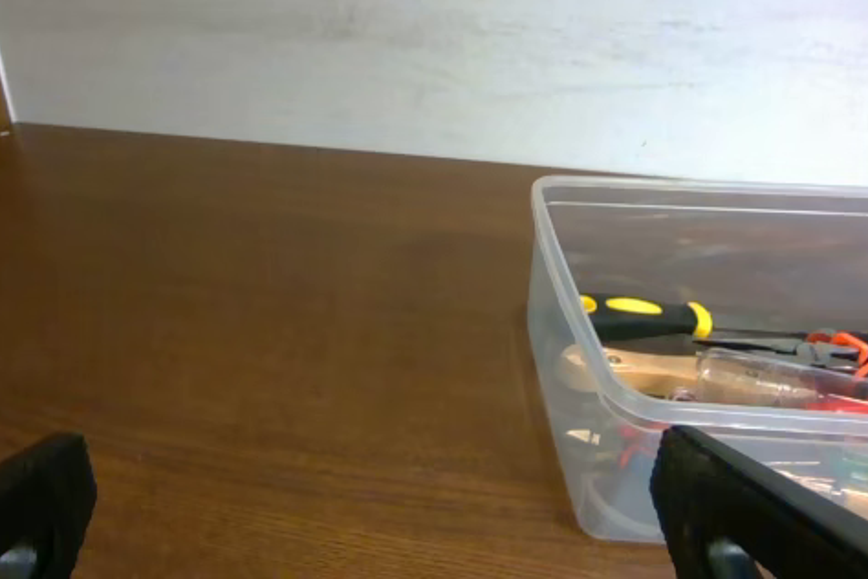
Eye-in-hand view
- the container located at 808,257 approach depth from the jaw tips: 27.5 cm
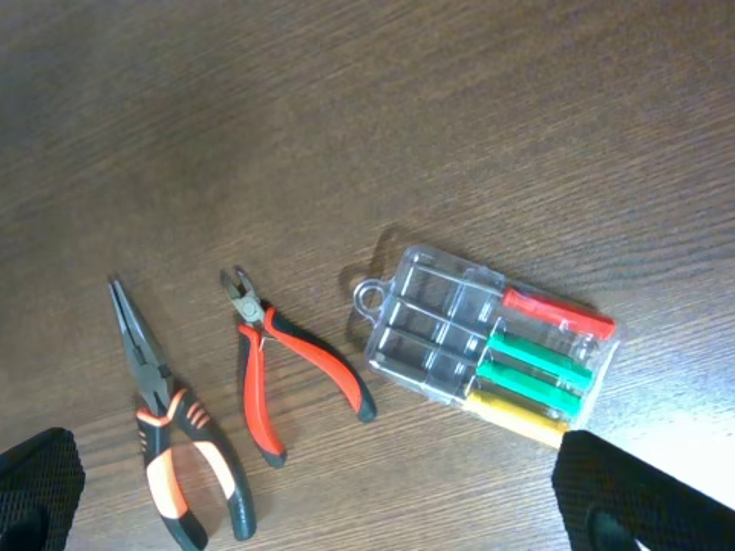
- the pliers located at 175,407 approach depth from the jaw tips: 15.3 cm
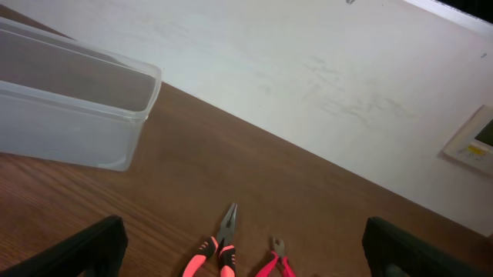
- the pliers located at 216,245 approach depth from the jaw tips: 13.0 cm
